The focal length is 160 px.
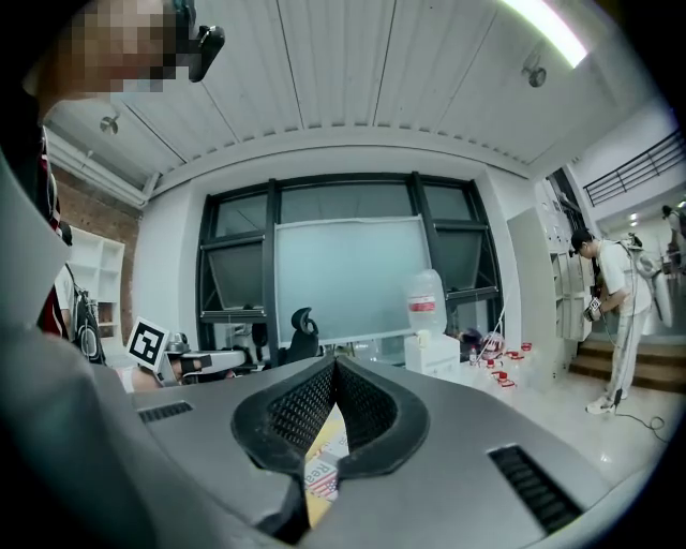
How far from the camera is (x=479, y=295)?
1.49 meters

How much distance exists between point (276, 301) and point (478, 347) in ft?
7.01

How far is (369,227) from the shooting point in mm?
1666

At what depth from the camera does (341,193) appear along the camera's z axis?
179.9cm

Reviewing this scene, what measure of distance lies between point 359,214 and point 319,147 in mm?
833

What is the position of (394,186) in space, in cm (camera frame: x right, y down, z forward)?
(69.3, -115.1, 182.4)

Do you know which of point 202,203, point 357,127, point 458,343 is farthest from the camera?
point 202,203

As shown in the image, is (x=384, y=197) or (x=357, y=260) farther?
(x=384, y=197)

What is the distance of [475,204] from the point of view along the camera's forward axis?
171.1 centimetres

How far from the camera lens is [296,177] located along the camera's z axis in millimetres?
1683

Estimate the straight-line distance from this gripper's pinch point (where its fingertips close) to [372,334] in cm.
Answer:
155.7

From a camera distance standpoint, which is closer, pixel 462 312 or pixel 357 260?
pixel 357 260

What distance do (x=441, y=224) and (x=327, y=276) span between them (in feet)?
4.45

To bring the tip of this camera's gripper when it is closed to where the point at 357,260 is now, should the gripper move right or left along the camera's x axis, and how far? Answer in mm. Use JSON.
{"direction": "right", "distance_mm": 187}

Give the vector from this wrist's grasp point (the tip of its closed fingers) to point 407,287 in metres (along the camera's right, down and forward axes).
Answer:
(0.489, 0.018, 0.992)

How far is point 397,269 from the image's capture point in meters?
1.62

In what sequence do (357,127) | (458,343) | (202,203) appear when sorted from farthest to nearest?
(202,203) → (357,127) → (458,343)

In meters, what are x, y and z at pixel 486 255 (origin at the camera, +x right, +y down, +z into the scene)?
(1.839, -0.279, 1.631)

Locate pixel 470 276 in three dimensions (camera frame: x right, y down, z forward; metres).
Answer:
(1.673, -0.023, 1.765)

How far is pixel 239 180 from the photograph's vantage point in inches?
60.96

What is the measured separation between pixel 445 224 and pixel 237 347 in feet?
8.94

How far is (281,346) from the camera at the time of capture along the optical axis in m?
1.50

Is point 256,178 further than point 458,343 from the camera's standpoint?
Yes

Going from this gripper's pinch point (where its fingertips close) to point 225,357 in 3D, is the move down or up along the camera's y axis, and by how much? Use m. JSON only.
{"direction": "down", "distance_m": 0.080}

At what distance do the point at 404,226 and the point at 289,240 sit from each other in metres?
1.25

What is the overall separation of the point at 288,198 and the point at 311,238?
63.9 cm

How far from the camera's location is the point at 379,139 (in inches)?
53.57
